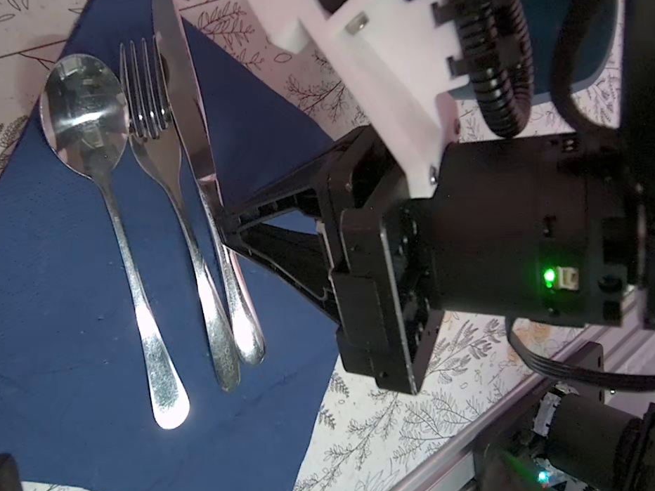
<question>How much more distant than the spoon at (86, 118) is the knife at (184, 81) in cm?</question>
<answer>about 3.3 cm</answer>
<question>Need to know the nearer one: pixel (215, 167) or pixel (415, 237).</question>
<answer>pixel (415, 237)</answer>
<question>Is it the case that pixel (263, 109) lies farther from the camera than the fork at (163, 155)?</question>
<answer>yes</answer>
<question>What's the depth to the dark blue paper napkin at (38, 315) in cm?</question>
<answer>about 18.1 cm</answer>
